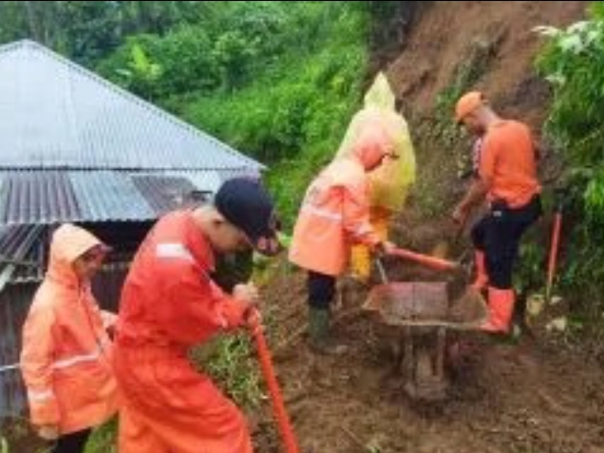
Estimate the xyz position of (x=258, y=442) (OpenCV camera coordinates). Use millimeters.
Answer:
(-273, 1361, 6391)

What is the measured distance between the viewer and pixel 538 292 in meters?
7.66

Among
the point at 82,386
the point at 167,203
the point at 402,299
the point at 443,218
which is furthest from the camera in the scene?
the point at 167,203

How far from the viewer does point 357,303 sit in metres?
7.74

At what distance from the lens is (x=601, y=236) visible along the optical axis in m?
7.53

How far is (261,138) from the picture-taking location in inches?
582

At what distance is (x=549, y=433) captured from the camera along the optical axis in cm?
622

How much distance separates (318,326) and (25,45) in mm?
6621

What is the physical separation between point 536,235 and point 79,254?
376 cm

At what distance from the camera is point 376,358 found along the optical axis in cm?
699

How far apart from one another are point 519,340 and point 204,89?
38.0 ft

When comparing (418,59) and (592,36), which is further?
(418,59)

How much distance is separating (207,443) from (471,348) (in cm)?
280

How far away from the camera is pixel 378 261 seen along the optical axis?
796cm

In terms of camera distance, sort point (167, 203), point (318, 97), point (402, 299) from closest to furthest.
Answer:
point (402, 299), point (167, 203), point (318, 97)

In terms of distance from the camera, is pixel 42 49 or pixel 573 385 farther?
pixel 42 49

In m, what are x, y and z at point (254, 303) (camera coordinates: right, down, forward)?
(-0.23, 0.37, 4.83)

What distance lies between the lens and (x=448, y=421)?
20.8 feet

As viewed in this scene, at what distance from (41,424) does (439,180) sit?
4629mm

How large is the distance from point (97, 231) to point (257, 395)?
4.00m

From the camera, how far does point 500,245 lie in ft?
23.3

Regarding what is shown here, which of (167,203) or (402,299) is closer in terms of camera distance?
(402,299)

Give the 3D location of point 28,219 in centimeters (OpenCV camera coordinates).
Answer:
(-254, -6, 940)
